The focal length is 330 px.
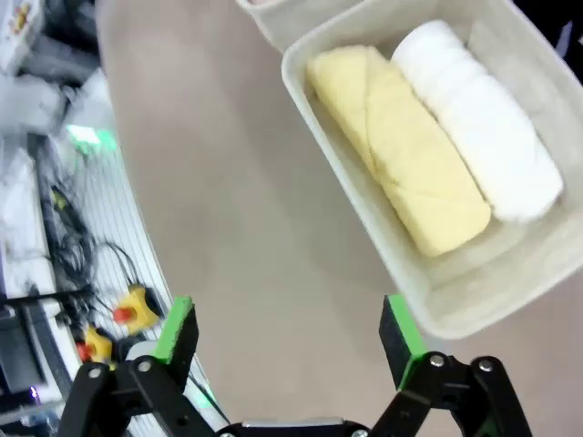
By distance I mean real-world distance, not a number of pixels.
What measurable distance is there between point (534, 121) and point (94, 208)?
3.010 feet

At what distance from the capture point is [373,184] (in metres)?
0.306

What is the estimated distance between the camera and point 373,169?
0.985ft

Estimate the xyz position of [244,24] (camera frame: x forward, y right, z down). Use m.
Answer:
(0.438, -0.073, -0.306)

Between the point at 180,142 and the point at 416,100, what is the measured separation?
13.51 inches

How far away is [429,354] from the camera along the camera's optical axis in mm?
98

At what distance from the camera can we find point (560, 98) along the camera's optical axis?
0.204 metres

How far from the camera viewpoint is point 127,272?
70.2 cm

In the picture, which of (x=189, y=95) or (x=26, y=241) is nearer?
(x=189, y=95)

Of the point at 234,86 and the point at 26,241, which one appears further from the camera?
the point at 26,241

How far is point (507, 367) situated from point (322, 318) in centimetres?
22.6

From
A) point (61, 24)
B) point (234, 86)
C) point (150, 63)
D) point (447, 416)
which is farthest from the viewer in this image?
point (61, 24)

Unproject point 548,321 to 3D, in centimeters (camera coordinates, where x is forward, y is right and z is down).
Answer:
(27.3, 27.8, 10.5)

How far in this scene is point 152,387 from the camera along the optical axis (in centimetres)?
8.1

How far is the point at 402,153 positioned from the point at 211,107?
0.969 feet

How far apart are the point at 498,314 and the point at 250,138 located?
1.150 feet

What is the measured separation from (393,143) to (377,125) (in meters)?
0.022

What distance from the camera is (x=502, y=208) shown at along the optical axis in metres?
0.257

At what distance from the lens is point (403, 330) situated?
0.111 m

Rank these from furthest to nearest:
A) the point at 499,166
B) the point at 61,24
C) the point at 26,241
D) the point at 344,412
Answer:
the point at 61,24 > the point at 26,241 > the point at 344,412 > the point at 499,166

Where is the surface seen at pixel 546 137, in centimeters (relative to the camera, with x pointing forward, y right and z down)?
(26.1, 25.9, -8.9)

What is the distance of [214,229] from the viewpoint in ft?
1.445

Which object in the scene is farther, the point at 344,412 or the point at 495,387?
the point at 344,412
